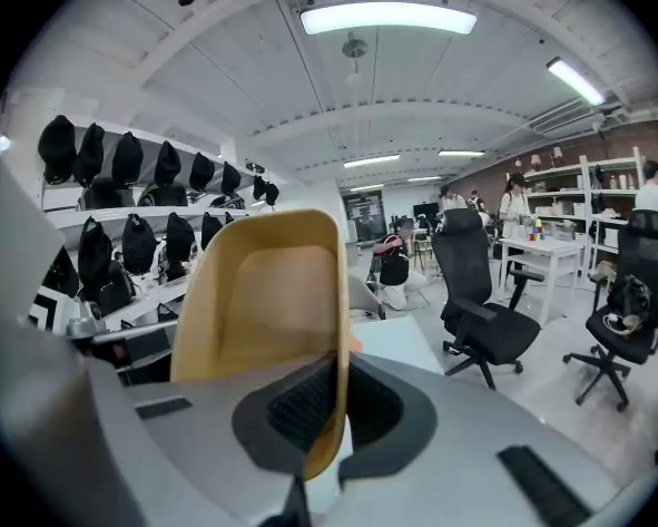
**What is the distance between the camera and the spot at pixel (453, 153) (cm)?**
277.2cm

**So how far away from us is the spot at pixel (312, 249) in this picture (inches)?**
5.8in

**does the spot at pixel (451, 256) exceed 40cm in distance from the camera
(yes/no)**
Yes

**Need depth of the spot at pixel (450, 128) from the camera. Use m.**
2.372m

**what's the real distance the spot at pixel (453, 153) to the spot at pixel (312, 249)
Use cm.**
450.8cm

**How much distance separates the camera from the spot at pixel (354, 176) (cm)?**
492.2cm

